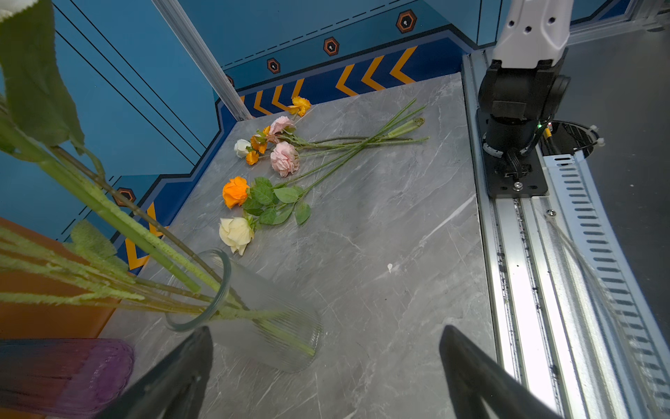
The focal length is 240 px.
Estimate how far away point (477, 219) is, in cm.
34.8
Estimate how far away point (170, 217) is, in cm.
67.1
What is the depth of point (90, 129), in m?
0.520
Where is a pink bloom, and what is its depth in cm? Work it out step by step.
Location: (284, 159)
Edge pixels: (277, 144), (291, 173)
Span in the image = sqrt((291 - 277)**2 + (173 - 144)**2) = 32 px
True span ~ 7.3 cm
Distance from the camera = focal length * true span / span in the image = 240 * 7.3 / 32 = 54.8 cm
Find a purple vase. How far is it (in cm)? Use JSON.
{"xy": [61, 377], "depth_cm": 34.8}
